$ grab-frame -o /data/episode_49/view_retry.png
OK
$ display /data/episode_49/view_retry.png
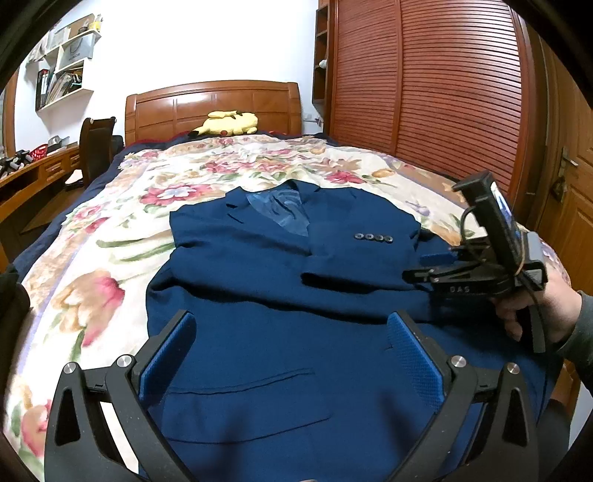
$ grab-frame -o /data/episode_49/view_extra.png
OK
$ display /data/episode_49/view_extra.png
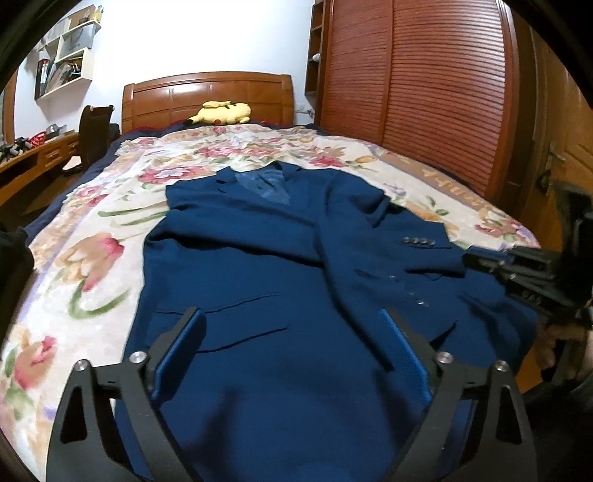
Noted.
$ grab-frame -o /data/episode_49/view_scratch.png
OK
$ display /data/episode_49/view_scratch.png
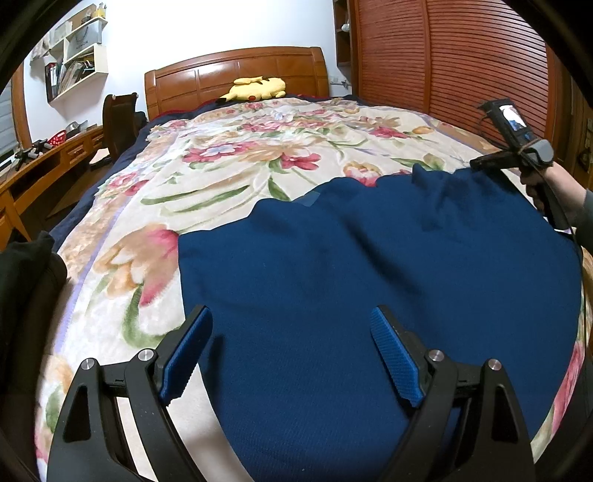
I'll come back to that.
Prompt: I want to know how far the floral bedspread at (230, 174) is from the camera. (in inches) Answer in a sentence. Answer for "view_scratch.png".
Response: The photo places the floral bedspread at (230, 174) at a depth of 14.3 inches.

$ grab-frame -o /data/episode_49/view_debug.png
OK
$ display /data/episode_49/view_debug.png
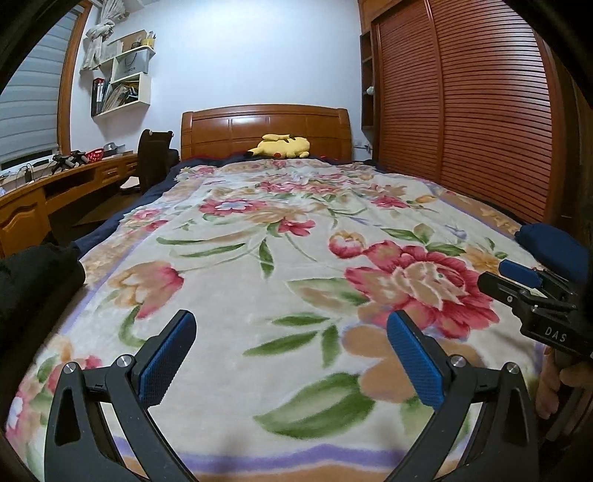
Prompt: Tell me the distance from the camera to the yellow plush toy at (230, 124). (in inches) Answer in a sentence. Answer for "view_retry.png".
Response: The depth of the yellow plush toy at (230, 124) is 49.0 inches.

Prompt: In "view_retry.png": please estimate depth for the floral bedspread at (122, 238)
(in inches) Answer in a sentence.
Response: Relative to the camera, the floral bedspread at (122, 238) sits at a depth of 12.5 inches.

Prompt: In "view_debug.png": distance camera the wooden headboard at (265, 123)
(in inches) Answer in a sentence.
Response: Seen from the camera, the wooden headboard at (265, 123) lies at a depth of 59.5 inches.

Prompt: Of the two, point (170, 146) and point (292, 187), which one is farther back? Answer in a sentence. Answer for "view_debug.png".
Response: Of point (170, 146) and point (292, 187), the one farther from the camera is point (170, 146).

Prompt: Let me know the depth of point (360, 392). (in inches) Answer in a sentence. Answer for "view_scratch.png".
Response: Point (360, 392) has a depth from the camera of 4.1 inches.

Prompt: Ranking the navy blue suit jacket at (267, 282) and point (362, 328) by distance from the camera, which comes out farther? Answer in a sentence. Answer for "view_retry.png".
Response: Between the navy blue suit jacket at (267, 282) and point (362, 328), the one lying at greater depth is the navy blue suit jacket at (267, 282).

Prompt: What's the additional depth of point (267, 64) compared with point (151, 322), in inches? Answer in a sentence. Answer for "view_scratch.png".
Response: Relative to the camera, point (267, 64) is deeper than point (151, 322) by 41.7 inches.

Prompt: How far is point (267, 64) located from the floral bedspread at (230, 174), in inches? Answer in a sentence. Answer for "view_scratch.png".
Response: The distance from point (267, 64) to the floral bedspread at (230, 174) is 57.2 inches.

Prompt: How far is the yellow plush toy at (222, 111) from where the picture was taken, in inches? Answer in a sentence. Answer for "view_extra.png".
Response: The distance between the lens and the yellow plush toy at (222, 111) is 48.9 inches.

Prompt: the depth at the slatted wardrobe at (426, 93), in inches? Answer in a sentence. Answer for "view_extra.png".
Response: The depth of the slatted wardrobe at (426, 93) is 26.1 inches.

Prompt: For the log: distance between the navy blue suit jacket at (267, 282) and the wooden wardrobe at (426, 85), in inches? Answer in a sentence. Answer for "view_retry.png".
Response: distance from the navy blue suit jacket at (267, 282) to the wooden wardrobe at (426, 85) is roughly 40.9 inches

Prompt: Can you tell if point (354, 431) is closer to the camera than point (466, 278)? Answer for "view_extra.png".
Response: yes

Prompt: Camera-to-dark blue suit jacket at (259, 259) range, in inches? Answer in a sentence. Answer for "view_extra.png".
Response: Looking through the camera, the dark blue suit jacket at (259, 259) is about 9.4 inches away.

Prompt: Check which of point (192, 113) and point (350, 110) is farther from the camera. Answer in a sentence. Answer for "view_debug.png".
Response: Seen from the camera, of point (192, 113) and point (350, 110) the further one is point (350, 110).

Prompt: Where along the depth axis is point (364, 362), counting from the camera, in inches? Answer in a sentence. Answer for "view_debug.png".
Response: The distance from the camera to point (364, 362) is 6.9 inches.

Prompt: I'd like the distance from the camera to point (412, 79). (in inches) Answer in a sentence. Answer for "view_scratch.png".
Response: The photo places point (412, 79) at a depth of 30.8 inches.

